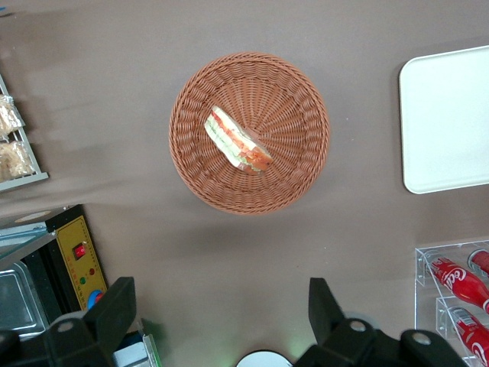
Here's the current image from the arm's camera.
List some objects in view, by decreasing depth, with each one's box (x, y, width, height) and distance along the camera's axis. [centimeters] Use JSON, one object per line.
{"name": "clear acrylic rack", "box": [415, 240, 74, 127], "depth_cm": 67.1}
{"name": "white round object", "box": [15, 210, 36, 13], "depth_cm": 59.0}
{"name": "packaged bread", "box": [0, 141, 35, 38], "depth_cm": 58.3}
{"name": "gray wire rack", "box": [0, 75, 48, 117], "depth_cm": 58.1}
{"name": "white tray", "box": [400, 46, 89, 147], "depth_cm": 57.2}
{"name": "round wicker basket", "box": [170, 52, 160, 162], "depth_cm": 56.6}
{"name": "red coca-cola bottle", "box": [429, 257, 60, 56], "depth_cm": 54.5}
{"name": "packaged bread", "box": [204, 106, 69, 69], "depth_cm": 47.6}

